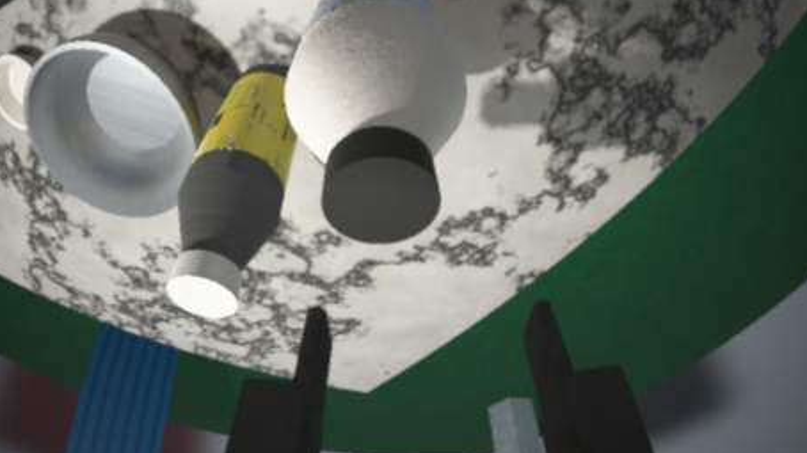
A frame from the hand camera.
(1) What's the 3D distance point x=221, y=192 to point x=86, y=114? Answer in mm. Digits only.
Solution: 195
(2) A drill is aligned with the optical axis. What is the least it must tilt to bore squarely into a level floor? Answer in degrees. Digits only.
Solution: 47
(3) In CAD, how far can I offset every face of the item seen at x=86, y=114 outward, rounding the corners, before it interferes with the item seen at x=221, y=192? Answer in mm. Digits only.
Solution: 11
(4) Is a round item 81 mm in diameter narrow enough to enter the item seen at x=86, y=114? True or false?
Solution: true
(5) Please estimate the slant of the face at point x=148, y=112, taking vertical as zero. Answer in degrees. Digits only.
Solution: 90
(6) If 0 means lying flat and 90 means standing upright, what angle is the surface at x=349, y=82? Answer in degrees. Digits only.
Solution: 61
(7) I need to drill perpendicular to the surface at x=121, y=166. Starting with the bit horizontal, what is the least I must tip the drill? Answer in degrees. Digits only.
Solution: 40
